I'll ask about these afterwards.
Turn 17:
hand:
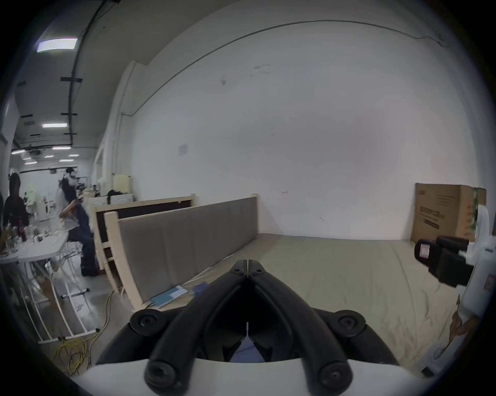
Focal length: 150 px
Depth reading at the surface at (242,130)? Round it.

I'd estimate 1.4m.

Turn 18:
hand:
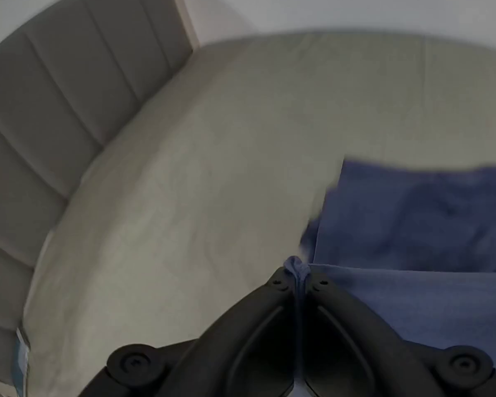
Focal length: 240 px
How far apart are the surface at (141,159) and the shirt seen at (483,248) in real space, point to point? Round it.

Estimated: 0.5m.

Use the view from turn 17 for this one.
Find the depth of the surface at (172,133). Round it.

Estimated at 2.0m.

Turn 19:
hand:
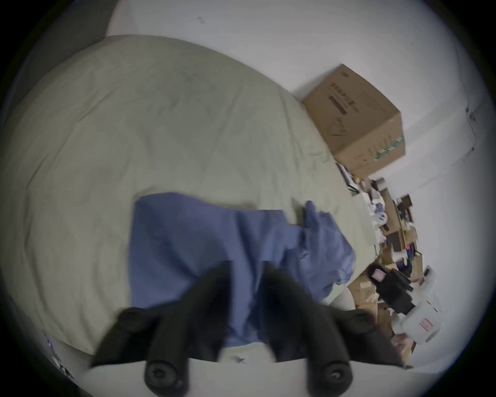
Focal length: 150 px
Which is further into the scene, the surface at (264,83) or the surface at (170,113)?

The more distant is the surface at (264,83).

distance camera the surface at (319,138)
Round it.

It's about 0.7m away.

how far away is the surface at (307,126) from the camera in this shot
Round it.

Looks like 0.7m.

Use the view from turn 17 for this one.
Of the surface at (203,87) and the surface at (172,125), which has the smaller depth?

That's the surface at (203,87).

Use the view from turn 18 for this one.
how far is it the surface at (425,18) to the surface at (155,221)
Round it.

About 0.8m, straight-line.

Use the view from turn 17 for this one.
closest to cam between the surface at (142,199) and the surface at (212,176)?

The surface at (212,176) is nearer.

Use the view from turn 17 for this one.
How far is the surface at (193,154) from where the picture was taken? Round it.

Roughly 1.8m from the viewpoint.

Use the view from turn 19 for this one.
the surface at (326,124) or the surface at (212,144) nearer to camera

The surface at (212,144) is closest.

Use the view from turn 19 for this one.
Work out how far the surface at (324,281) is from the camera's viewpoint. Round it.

I'd say 0.2m.

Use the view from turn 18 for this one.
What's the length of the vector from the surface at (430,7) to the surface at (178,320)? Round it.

About 0.9m apart.

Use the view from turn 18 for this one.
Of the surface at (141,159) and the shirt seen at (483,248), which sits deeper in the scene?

The surface at (141,159) is the more distant one.

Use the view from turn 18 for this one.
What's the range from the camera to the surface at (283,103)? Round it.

0.4m, roughly.

